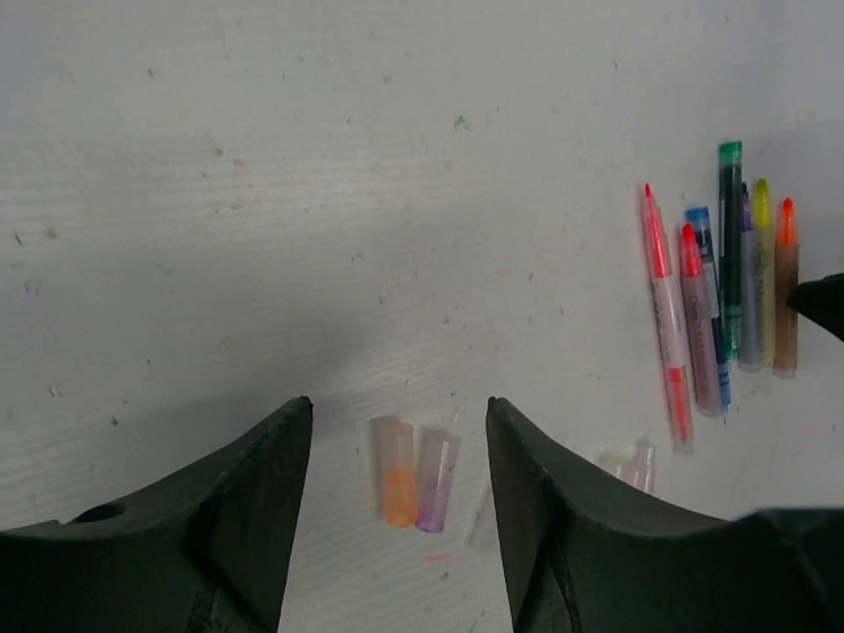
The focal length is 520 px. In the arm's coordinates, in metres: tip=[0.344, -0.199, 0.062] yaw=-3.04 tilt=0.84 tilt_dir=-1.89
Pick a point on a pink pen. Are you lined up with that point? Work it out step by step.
Pink pen: at (666, 306)
Going straight down, the gripper lands at: (354, 375)
Offset right in the picture ≈ 0.158 m
Offset up in the picture ≈ 0.022 m
Picture right, in the arm's axes = (cos(yaw), sin(yaw)) = (cos(-3.04), sin(-3.04)) = (-0.995, -0.101)
Picture up, in the arm's axes = (-sin(yaw), cos(yaw)) = (0.101, -0.995)
Move = offset right × picture right + offset up × picture up = 0.158 × (-0.995, -0.101) + 0.022 × (0.101, -0.995) = (-0.155, -0.038) m
New position = tip + move = (0.344, -0.199) + (-0.155, -0.038) = (0.189, -0.237) m
Length of the move = √((-0.155)² + (-0.038)²) = 0.160 m
Lined up (within 0.02 m)? 0.160 ≥ 0.02, so no
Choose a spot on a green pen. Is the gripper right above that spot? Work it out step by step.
Green pen: at (731, 150)
Going straight down, the gripper lands at: (354, 375)
Offset right in the picture ≈ 0.197 m
Offset up in the picture ≈ 0.101 m
Picture right, in the arm's axes = (cos(yaw), sin(yaw)) = (cos(-3.04), sin(-3.04)) = (-0.995, -0.101)
Picture up, in the arm's axes = (-sin(yaw), cos(yaw)) = (0.101, -0.995)
Move = offset right × picture right + offset up × picture up = 0.197 × (-0.995, -0.101) + 0.101 × (0.101, -0.995) = (-0.186, -0.120) m
New position = tip + move = (0.344, -0.199) + (-0.186, -0.120) = (0.158, -0.319) m
Length of the move = √((-0.186)² + (-0.120)²) = 0.221 m
Lined up (within 0.02 m)? 0.221 ≥ 0.02, so no
